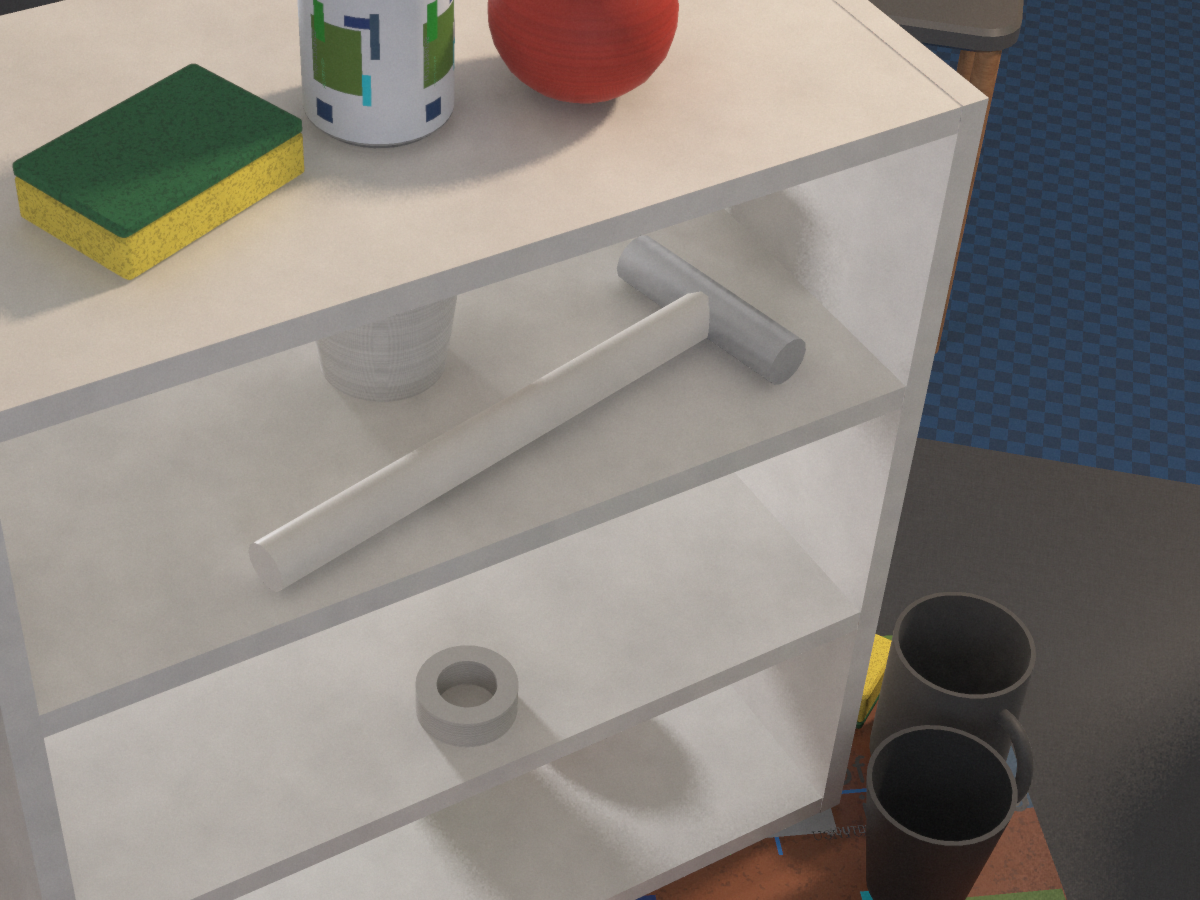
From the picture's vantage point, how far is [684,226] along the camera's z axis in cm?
115.8

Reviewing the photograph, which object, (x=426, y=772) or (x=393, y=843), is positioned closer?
(x=426, y=772)

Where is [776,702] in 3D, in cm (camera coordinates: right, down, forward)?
(11.0, 15.7, 131.3)

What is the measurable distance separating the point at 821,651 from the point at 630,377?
0.28 m

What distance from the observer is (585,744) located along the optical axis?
1121 mm

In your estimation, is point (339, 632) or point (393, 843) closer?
point (339, 632)

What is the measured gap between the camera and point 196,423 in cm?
102.2

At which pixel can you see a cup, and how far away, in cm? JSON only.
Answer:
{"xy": [936, 804], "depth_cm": 127.1}

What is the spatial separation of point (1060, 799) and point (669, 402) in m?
0.45

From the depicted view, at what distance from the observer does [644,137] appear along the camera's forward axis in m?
0.92

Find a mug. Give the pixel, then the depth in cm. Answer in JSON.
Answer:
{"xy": [964, 662], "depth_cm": 134.7}

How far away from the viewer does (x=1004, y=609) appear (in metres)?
1.30

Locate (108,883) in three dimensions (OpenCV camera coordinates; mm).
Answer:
(-239, 211, 1026)

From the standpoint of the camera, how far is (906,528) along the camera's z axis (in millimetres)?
1499

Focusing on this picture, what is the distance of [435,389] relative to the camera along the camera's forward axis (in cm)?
104.9

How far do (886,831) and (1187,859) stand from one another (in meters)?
0.23

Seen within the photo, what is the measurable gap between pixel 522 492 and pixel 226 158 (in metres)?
0.23

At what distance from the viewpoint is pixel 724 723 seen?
52.72 inches
